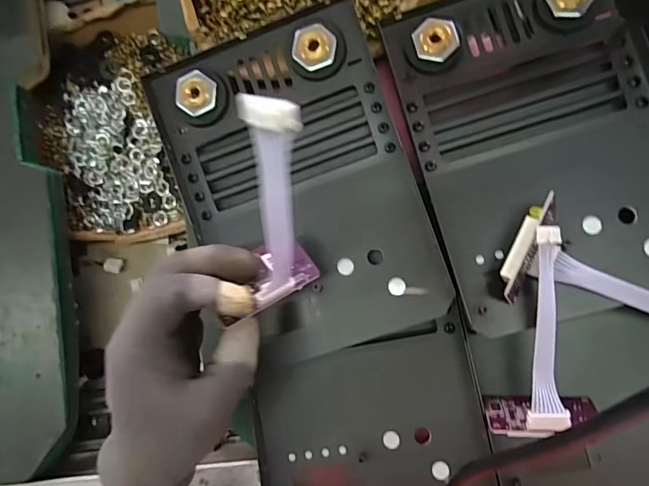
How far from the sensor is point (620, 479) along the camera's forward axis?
273 millimetres

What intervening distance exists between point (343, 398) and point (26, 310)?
0.894 feet

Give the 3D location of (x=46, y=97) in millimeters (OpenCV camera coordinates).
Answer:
(-276, -144, 461)

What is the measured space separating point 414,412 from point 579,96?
240mm

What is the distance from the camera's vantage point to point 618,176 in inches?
11.80

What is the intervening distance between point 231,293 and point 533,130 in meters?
0.23

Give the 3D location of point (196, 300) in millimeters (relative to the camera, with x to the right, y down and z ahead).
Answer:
(-62, 28, 224)

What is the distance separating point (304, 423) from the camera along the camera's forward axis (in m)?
0.32

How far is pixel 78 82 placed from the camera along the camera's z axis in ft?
1.49

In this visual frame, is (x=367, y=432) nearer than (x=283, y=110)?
No

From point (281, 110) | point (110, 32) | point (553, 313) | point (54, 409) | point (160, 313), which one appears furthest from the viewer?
point (110, 32)

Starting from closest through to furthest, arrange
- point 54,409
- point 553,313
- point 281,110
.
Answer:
1. point 281,110
2. point 553,313
3. point 54,409

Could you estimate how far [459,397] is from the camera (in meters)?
0.30

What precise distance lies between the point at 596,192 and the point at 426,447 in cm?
20.9

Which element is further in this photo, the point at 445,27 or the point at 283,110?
the point at 445,27

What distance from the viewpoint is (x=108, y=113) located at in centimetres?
43.8

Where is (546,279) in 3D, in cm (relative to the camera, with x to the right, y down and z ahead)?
(12.6, 2.1, 25.6)

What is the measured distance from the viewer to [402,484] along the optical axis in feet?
0.98

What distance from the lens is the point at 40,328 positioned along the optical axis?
15.04 inches

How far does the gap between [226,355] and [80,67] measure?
373mm

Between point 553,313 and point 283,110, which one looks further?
point 553,313

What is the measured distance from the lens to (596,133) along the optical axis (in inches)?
11.91

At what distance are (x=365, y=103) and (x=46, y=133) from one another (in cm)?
33.7
